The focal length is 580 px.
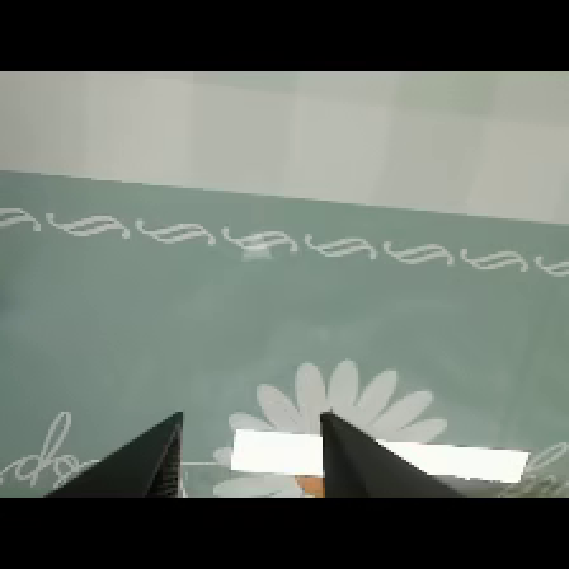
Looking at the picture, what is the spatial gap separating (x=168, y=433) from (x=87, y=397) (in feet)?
0.345

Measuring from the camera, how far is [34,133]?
0.221 metres

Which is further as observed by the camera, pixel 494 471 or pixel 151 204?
pixel 494 471

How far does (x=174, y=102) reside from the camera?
0.222 m

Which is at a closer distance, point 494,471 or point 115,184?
point 115,184

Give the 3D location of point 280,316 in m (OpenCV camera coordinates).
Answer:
(0.015, 0.000, 0.261)

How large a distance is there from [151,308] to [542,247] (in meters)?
0.177

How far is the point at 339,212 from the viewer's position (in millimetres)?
245

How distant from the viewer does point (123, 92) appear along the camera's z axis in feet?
0.718

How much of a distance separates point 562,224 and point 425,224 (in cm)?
6.4

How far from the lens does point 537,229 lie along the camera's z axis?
0.260m

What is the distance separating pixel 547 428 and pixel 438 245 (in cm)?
12.5

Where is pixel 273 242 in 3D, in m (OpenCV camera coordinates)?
(0.011, -0.032, 0.247)

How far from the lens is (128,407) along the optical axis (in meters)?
0.271

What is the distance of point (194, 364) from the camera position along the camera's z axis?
266 mm

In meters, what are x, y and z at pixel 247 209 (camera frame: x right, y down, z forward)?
(0.000, -0.044, 0.241)

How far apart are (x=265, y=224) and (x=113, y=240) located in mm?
63

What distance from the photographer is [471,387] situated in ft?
0.944

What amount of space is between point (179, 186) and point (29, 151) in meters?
0.058

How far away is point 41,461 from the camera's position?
0.911 feet
